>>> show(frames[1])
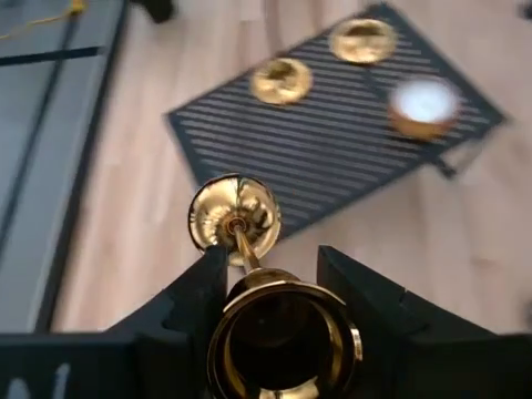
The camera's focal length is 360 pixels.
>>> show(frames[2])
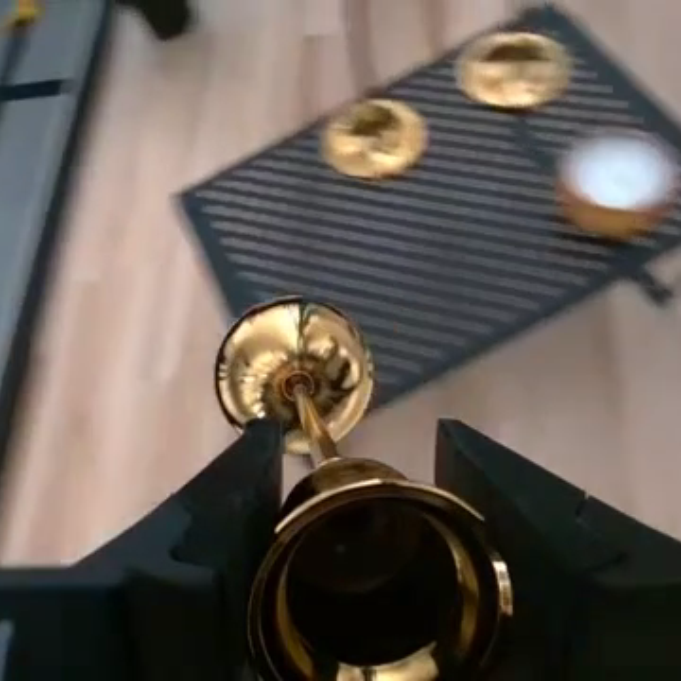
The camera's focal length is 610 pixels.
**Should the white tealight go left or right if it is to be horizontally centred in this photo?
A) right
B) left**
B

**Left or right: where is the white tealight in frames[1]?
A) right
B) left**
A

